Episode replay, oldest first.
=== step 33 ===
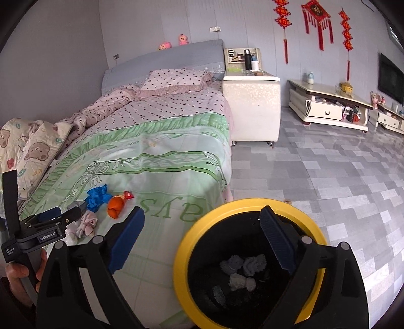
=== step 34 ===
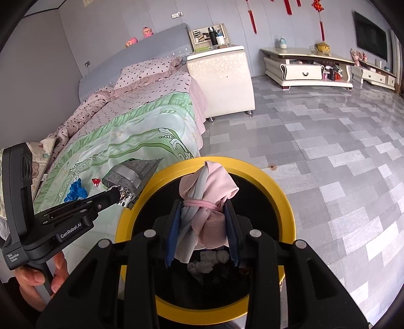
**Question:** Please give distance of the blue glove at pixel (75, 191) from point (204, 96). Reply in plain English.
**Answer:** Straight-line distance, the blue glove at pixel (75, 191) to point (204, 96): 3.6 ft.

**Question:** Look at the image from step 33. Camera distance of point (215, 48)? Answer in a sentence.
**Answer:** The depth at point (215, 48) is 5.2 ft.

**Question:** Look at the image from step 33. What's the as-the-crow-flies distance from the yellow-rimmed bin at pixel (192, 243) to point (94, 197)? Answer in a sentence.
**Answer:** Going straight from the yellow-rimmed bin at pixel (192, 243) to point (94, 197) covers 1.1 ft.

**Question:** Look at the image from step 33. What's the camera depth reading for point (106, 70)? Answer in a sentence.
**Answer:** In camera coordinates, point (106, 70) has a depth of 6.6 ft.

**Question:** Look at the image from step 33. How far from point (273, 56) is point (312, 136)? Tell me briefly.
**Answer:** Straight-line distance, point (312, 136) to point (273, 56): 4.2 ft.

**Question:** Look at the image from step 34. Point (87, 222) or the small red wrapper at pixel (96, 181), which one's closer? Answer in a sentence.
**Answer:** Of point (87, 222) and the small red wrapper at pixel (96, 181), the one nearer the lens is point (87, 222).

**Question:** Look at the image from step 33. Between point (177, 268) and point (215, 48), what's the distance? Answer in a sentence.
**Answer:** The direct distance between point (177, 268) and point (215, 48) works out to 7.1 ft.

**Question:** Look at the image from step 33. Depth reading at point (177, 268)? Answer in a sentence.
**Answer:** The distance from the camera to point (177, 268) comes out to 0.7 ft.

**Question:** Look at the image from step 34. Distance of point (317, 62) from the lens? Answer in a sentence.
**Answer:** In camera coordinates, point (317, 62) has a depth of 4.0 ft.

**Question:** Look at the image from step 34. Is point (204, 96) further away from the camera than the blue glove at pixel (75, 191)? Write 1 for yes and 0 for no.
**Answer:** 1

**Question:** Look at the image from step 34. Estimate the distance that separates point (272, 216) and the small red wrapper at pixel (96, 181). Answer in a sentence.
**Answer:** The actual distance between point (272, 216) and the small red wrapper at pixel (96, 181) is close to 1.5 ft.

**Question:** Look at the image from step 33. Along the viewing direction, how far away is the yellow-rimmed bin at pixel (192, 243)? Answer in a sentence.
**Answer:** The distance from the camera to the yellow-rimmed bin at pixel (192, 243) is 0.8 ft.

